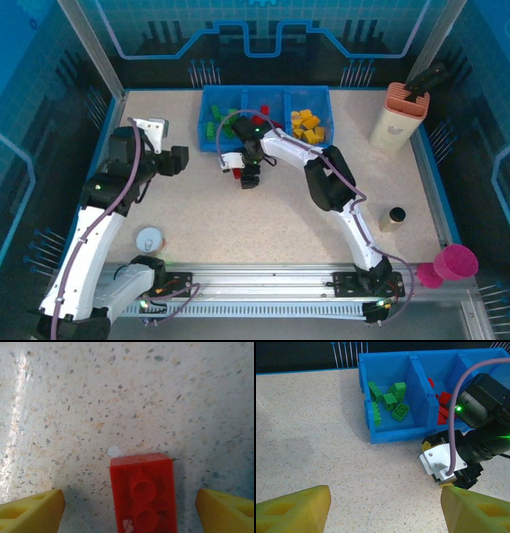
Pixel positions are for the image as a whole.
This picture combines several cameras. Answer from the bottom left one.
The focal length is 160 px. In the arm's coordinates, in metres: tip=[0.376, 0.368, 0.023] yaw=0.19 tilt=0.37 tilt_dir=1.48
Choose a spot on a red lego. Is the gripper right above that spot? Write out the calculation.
Red lego: at (143, 494)
Spot straight below the gripper: (129, 496)
Error right in the image: about 0.005 m
Error up in the image: about 0.007 m
Image right, in the arm's axes = (cos(yaw), sin(yaw)) = (cos(0.19), sin(0.19)) = (0.982, 0.189)
Image up, in the arm's axes = (-sin(yaw), cos(yaw)) = (-0.189, 0.982)
Move = error right * image right + error up * image up = 0.005 * (0.982, 0.189) + 0.007 * (-0.189, 0.982) = (0.004, 0.008) m
Goal = tip + move = (0.376, 0.368) + (0.004, 0.008) = (0.380, 0.376) m
Length of the move = sqrt(0.004^2 + 0.008^2) = 0.009 m
Lined up (within 0.02 m)? 0.009 < 0.02, so yes
